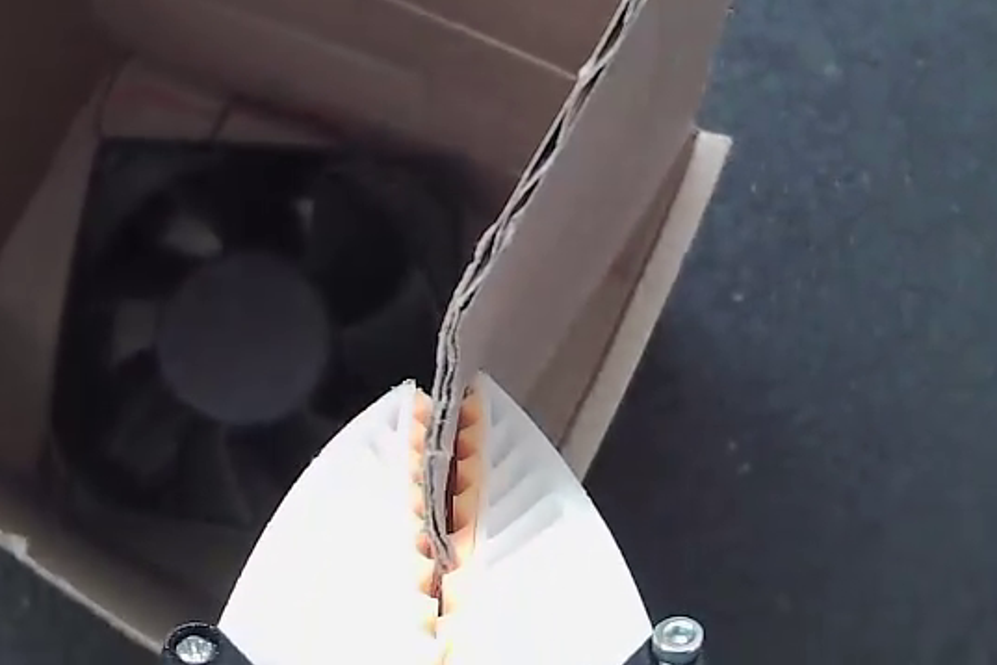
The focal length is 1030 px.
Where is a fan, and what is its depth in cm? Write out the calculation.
Pixel: (242, 337)
Opposite edges: (222, 524), (285, 148)
Size in pixels = sqrt((285 - 222)^2 + (524 - 148)^2) = 381 px
True size ≈ 10.3 cm
Distance = focal length * true size / size in pixels = 1030 * 10.3 / 381 = 27.8 cm
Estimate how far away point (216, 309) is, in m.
0.27
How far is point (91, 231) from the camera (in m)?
0.28
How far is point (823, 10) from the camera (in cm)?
30.8
